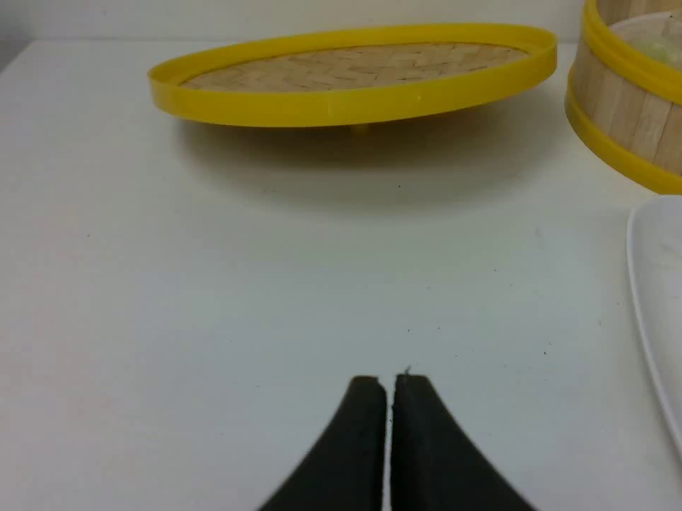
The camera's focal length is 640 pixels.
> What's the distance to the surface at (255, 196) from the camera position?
39 centimeters
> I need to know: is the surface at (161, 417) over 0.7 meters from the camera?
no
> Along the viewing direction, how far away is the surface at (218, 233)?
37 centimeters
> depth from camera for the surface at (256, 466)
25 centimeters
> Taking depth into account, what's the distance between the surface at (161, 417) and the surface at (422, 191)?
20 centimeters
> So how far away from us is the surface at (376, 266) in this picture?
34 centimeters
